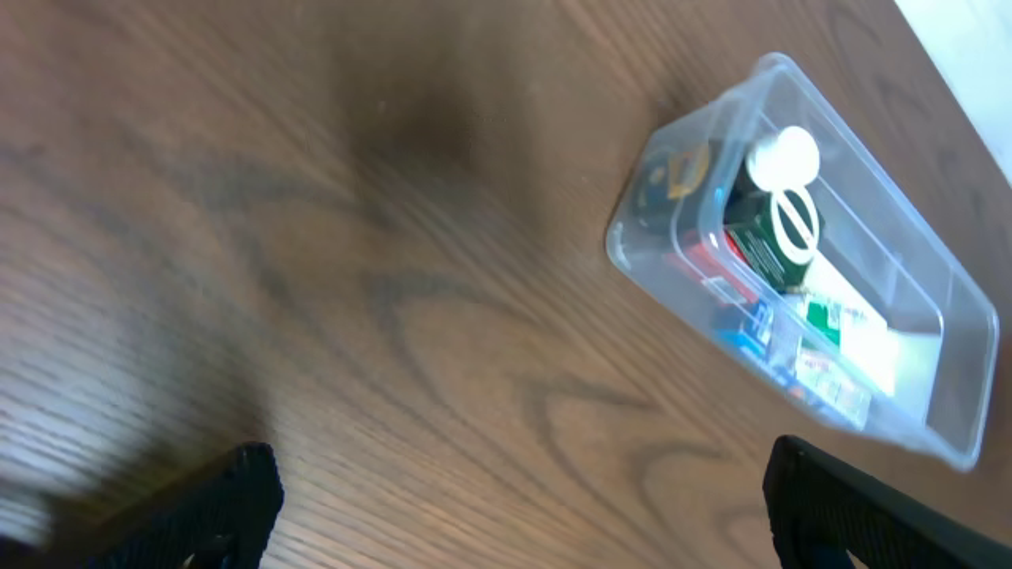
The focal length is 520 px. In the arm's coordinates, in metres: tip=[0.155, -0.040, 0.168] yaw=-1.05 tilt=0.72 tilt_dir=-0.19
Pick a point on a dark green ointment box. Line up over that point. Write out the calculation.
Dark green ointment box: pixel (775, 222)
Going straight down, the gripper lands at: (324, 373)
Gap right in the image: about 0.249 m
Gap up in the image: about 0.090 m
Image right, in the arm's axes = (cos(yaw), sin(yaw)) = (cos(-1.05), sin(-1.05)) = (0.498, -0.867)
Image up, in the arm's axes = (-sin(yaw), cos(yaw)) = (0.867, 0.498)
Move = gap right * image right + gap up * image up = 0.249 * (0.498, -0.867) + 0.090 * (0.867, 0.498) = (0.202, -0.171) m
Goal = tip + move = (0.155, -0.040) + (0.202, -0.171) = (0.357, -0.211) m
Length of the move = sqrt(0.202^2 + (-0.171)^2) = 0.265 m
Lined up to begin with (within 0.02 m)? 0.265 >= 0.02, so no
